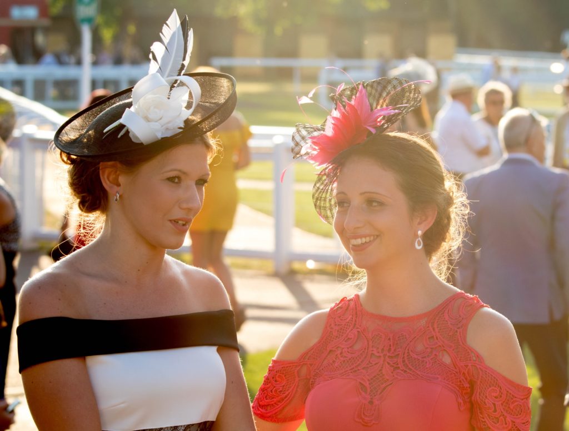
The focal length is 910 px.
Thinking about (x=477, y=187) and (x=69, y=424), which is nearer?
(x=69, y=424)

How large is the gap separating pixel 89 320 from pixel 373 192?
3.37 feet

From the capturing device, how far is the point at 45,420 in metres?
2.43

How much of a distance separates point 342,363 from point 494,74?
28157mm

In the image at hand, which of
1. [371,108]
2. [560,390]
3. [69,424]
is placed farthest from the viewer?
[560,390]

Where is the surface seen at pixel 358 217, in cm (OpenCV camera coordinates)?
(24, 1, 297)

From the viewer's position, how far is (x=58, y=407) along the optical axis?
241 cm

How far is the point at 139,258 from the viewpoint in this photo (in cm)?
268

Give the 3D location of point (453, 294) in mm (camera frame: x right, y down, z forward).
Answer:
(558, 261, 2998)

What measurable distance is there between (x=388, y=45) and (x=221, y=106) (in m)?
51.0

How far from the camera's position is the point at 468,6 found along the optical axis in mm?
56438

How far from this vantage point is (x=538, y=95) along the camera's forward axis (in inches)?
1516

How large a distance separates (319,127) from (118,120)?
0.84m

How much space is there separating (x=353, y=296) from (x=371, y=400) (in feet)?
1.42

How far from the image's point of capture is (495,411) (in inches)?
109

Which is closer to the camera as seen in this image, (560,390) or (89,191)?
(89,191)

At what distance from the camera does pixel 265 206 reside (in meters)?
15.2

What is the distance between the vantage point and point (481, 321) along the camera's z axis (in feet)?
9.39

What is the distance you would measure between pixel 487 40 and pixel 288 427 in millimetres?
58010

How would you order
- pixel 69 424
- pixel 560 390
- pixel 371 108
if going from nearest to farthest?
pixel 69 424, pixel 371 108, pixel 560 390

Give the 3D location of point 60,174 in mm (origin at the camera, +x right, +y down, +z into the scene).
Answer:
(-710, -129, 2875)

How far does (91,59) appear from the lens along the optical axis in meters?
41.4
